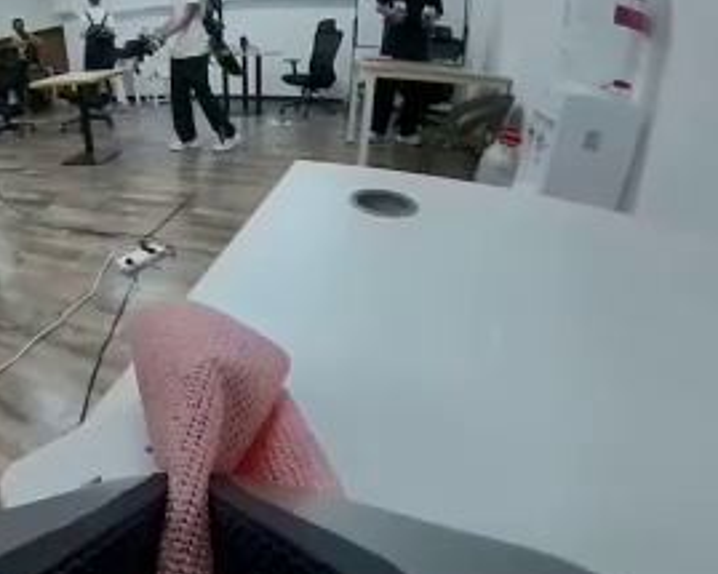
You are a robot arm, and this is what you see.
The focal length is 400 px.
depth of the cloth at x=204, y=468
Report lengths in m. Estimated at 0.094 metres.
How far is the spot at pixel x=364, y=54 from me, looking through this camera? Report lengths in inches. The spot at pixel x=364, y=54 sits about 174.1 inches away.
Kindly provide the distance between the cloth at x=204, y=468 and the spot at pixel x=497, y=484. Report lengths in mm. roughly 139 millimetres
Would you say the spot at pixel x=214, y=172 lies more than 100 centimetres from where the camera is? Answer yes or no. Yes.
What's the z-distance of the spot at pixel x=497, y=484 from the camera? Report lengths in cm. I'd estimate 18.0 centimetres.
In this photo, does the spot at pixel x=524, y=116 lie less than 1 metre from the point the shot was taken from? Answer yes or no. No.
